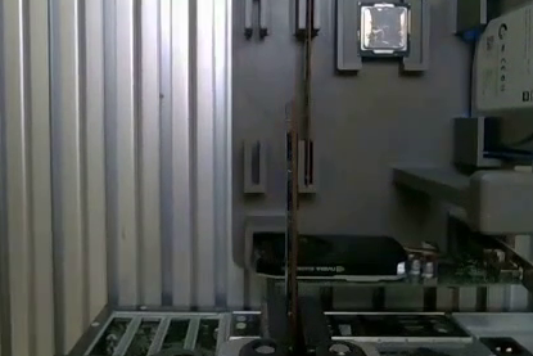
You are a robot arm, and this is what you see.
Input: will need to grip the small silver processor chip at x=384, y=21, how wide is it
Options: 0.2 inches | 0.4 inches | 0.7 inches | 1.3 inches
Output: 1.3 inches
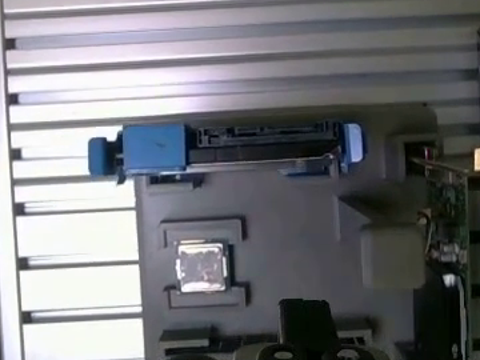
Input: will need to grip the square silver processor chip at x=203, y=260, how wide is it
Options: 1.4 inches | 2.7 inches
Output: 1.4 inches
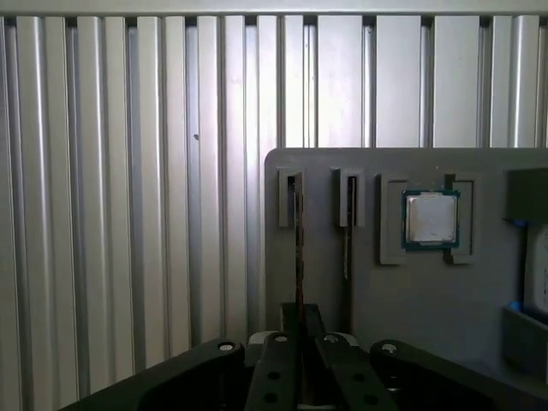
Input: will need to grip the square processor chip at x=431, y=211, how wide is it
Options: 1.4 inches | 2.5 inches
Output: 1.4 inches
